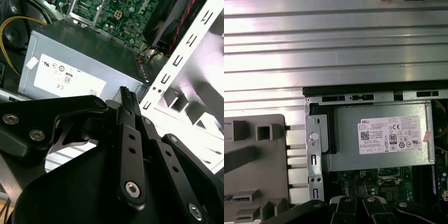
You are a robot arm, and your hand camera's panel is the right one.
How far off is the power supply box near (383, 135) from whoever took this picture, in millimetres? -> It's 222 mm away.
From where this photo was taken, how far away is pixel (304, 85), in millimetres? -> 387 mm.
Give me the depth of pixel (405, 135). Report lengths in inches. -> The depth is 8.7 in.
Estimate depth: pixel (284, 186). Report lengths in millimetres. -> Roughly 373 mm.
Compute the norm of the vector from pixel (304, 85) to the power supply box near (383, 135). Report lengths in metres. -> Somewhere around 0.221 m.
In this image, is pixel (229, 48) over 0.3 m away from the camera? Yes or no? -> yes
